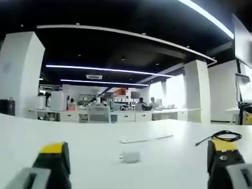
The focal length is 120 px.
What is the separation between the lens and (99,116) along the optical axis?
2.210 metres

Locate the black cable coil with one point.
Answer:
[220, 137]

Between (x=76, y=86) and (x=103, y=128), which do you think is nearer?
(x=103, y=128)

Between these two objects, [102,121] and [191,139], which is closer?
[191,139]

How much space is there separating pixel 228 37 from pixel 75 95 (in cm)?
717.4

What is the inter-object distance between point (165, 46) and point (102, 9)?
7.650ft

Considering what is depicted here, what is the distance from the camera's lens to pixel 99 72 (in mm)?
5725

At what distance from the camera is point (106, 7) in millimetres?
1984

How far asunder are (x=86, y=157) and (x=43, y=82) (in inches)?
278.31

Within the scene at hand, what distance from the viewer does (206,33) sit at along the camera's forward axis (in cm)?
259.0

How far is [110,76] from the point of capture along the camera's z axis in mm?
6054

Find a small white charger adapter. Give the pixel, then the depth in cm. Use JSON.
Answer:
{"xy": [130, 157], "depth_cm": 33.9}

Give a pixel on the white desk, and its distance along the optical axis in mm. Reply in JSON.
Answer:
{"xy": [163, 179], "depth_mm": 222}

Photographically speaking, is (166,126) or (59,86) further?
(59,86)

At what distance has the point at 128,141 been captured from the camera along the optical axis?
0.569 m

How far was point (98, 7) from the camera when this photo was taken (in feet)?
6.441

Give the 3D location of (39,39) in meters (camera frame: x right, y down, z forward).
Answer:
(-2.643, -1.577, 2.668)

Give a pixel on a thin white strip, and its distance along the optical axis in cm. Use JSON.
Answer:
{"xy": [145, 138], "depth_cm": 59.8}

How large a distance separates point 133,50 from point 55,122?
350.9 centimetres

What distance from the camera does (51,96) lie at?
224.3cm

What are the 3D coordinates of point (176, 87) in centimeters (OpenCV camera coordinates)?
(261.6, -34.1, 590.0)
